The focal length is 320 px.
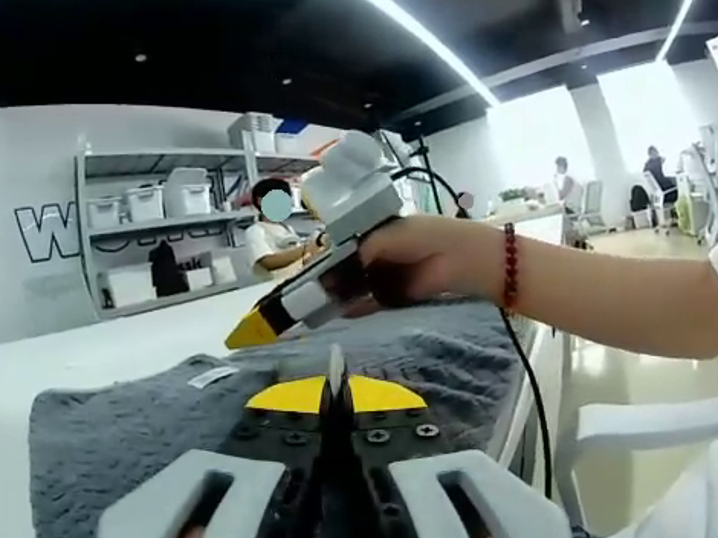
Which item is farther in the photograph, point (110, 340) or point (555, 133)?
point (555, 133)

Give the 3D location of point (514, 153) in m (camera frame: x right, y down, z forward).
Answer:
(2.595, -1.807, 4.630)

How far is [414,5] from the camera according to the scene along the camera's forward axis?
7.546 feet

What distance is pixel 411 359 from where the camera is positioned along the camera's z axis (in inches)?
11.08

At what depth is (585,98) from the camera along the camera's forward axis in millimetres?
3885

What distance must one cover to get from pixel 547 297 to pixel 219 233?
3245mm

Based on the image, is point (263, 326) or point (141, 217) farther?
point (141, 217)

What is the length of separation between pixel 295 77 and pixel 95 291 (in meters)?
2.961

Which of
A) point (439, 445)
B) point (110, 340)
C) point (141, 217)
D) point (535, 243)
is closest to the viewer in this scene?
point (439, 445)

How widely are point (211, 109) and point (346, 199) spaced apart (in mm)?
3634

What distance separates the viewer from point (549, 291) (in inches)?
7.45

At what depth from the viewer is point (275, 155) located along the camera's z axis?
2882 mm

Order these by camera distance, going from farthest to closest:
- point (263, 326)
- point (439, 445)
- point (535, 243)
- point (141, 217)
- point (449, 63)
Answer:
point (449, 63)
point (141, 217)
point (263, 326)
point (535, 243)
point (439, 445)

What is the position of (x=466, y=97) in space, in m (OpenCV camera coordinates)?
(1.817, -2.717, 4.499)

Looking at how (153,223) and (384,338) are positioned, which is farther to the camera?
(153,223)

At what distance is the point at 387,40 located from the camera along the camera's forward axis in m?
2.860

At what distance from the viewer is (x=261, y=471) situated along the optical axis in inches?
2.24

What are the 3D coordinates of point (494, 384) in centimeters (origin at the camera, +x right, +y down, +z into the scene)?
(9.4, 8.1, 20.0)

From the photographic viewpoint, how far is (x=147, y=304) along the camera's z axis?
76.14 inches

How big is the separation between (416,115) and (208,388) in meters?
5.530

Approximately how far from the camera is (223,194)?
3.023 meters

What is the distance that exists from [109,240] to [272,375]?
2.736 meters

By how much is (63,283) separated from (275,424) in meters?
2.292
